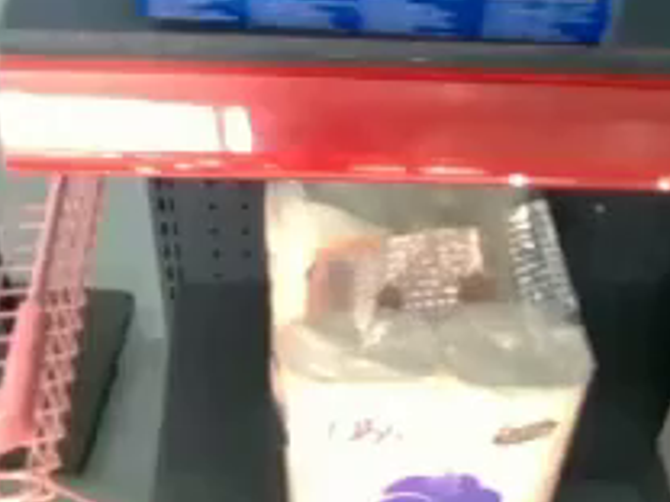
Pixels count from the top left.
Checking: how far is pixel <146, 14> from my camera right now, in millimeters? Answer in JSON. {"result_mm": 374}
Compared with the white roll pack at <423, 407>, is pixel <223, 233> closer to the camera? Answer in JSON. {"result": false}
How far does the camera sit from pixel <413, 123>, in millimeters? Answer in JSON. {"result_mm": 372}
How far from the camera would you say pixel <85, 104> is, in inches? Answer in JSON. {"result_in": 14.7}
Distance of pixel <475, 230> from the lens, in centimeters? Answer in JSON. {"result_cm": 56.6}
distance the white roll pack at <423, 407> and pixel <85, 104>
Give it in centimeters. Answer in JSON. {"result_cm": 27.2}
